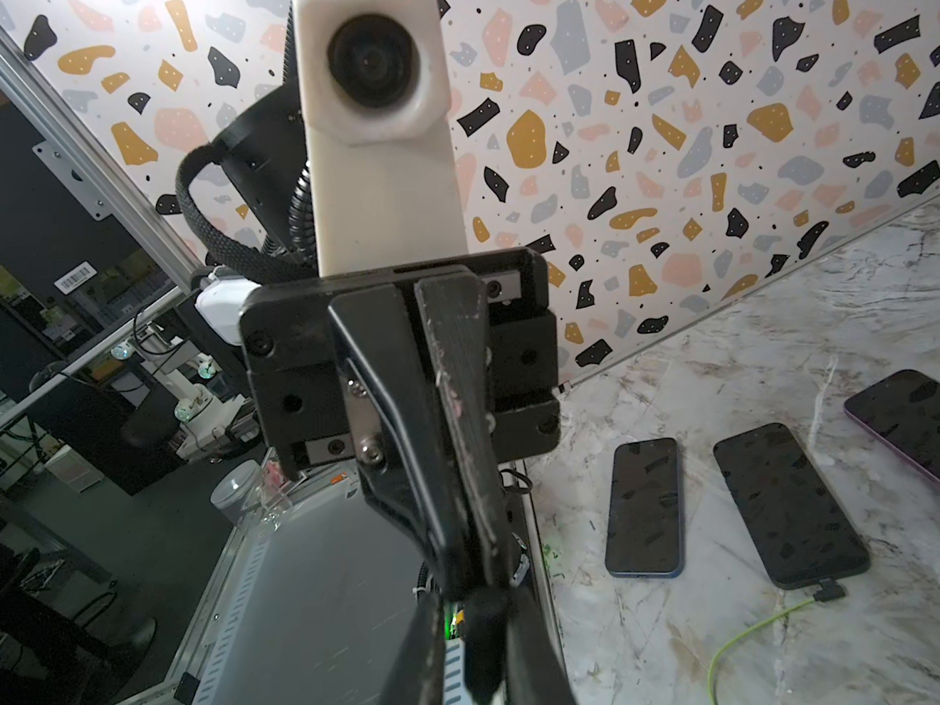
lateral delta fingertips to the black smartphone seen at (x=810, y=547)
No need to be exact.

27 centimeters to the right

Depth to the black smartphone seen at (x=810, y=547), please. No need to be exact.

Roughly 38 centimeters

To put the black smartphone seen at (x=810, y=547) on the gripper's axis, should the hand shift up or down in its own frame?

Down

